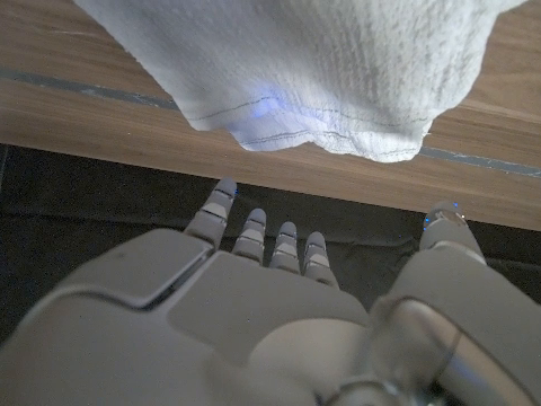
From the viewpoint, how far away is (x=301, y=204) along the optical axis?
491mm

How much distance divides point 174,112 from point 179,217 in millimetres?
280

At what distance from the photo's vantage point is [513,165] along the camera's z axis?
0.737 ft

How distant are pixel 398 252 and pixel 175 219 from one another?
0.438 metres

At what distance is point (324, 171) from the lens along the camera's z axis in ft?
1.149

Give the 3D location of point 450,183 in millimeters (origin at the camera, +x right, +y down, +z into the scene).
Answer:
(242, -25, 304)

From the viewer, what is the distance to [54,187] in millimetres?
524

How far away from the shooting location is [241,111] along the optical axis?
0.190 metres

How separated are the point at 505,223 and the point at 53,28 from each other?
69.8 centimetres

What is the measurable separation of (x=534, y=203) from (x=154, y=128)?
1.724 ft

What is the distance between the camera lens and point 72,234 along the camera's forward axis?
51.2 centimetres

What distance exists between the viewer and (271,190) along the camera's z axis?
490 mm

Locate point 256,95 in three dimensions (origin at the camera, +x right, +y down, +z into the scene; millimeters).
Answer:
(-8, -63, 163)

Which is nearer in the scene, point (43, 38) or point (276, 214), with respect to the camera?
point (43, 38)

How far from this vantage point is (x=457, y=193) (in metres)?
0.334

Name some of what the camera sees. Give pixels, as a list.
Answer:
- rag (316, 68)

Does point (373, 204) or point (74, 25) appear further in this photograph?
point (373, 204)

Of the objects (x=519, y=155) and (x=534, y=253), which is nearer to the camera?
(x=519, y=155)
